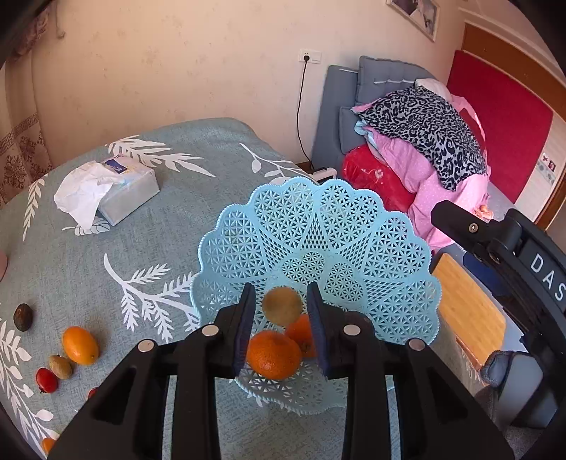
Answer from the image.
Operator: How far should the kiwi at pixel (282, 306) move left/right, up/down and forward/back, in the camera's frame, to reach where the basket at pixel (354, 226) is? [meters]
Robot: right: 0.081 m / up: 0.064 m / forward: 0.071 m
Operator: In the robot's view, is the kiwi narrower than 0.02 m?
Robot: no
